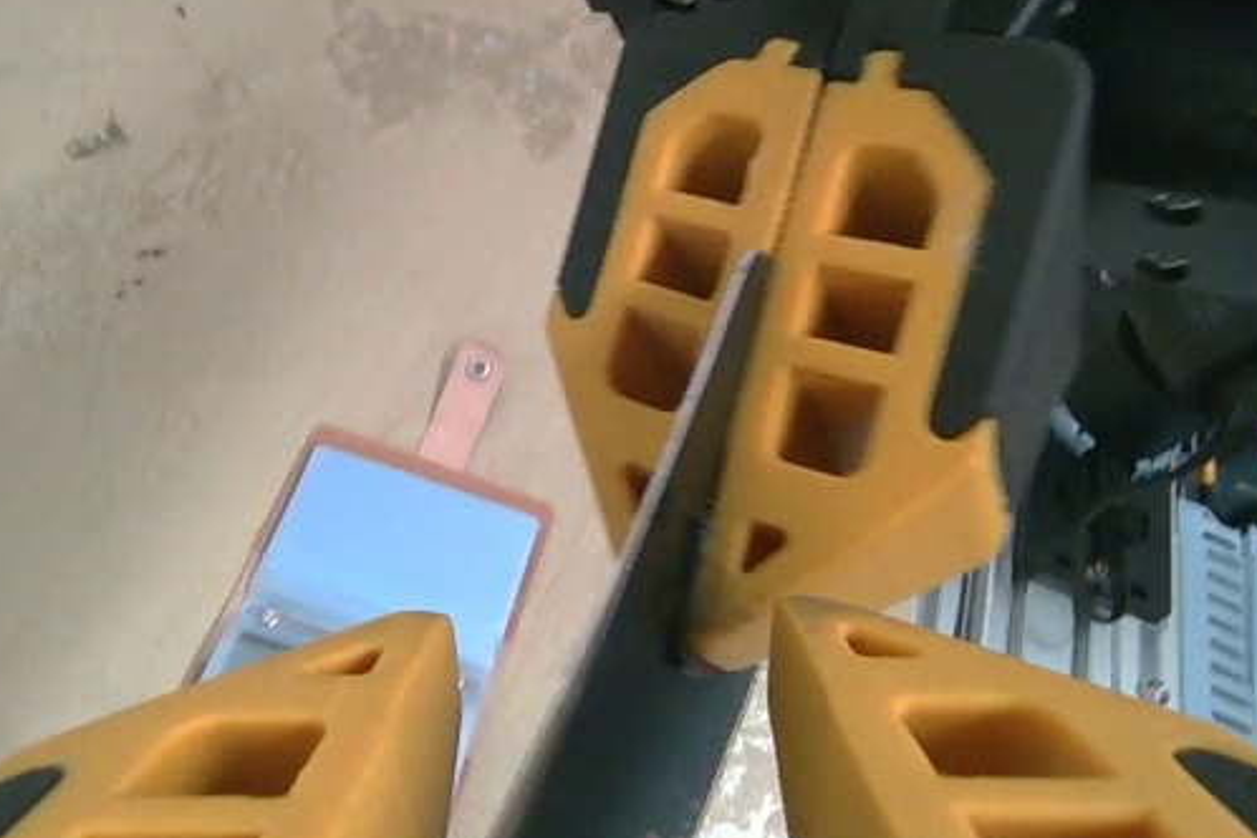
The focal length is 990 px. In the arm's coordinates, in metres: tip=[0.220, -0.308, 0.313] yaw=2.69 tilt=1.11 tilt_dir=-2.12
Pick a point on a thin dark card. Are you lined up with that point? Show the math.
Thin dark card: pixel (637, 697)
Spot straight below the gripper: (604, 642)
Error right in the image: about 0.005 m
Error up in the image: about -0.002 m
Image right, in the arm's axes = (cos(yaw), sin(yaw)) = (cos(2.69), sin(2.69)) = (-0.900, 0.436)
Image up, in the arm's axes = (-sin(yaw), cos(yaw)) = (-0.436, -0.900)
Move = error right * image right + error up * image up = 0.005 * (-0.900, 0.436) + (-0.002) * (-0.436, -0.900) = (-0.004, 0.004) m
Target = tip + move = (0.220, -0.308) + (-0.004, 0.004) = (0.216, -0.304) m
Length of the move = sqrt((-0.004)^2 + 0.004^2) = 0.006 m
Lined up (within 0.02 m)? 0.006 < 0.02, so yes
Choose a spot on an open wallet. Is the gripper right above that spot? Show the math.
Open wallet: pixel (384, 556)
Spot straight below the gripper: (604, 642)
Error right in the image: about -0.033 m
Error up in the image: about 0.117 m
Image right, in the arm's axes = (cos(yaw), sin(yaw)) = (cos(2.69), sin(2.69)) = (-0.900, 0.436)
Image up, in the arm's axes = (-sin(yaw), cos(yaw)) = (-0.436, -0.900)
Move = error right * image right + error up * image up = -0.033 * (-0.900, 0.436) + 0.117 * (-0.436, -0.900) = (-0.021, -0.120) m
Target = tip + move = (0.220, -0.308) + (-0.021, -0.120) = (0.199, -0.428) m
Length of the move = sqrt((-0.021)^2 + (-0.120)^2) = 0.122 m
Lined up (within 0.02 m)? 0.122 >= 0.02, so no
